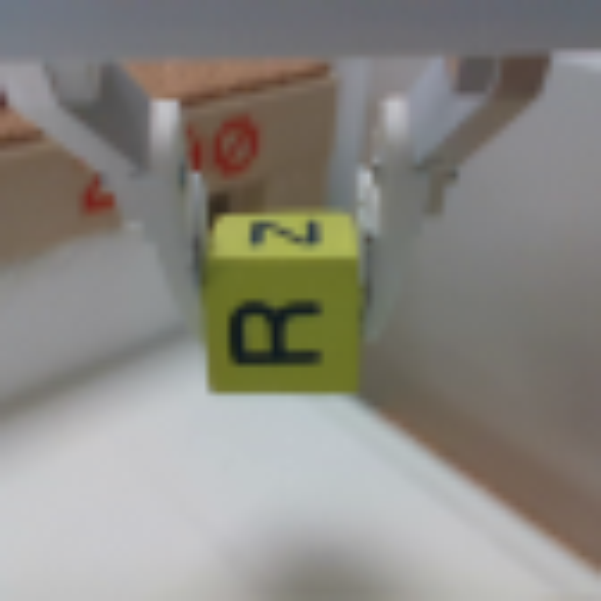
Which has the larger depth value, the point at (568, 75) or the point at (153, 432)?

point at (153, 432)

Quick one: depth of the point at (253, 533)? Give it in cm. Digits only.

24.4

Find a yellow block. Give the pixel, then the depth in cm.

(282, 304), 19.2 cm

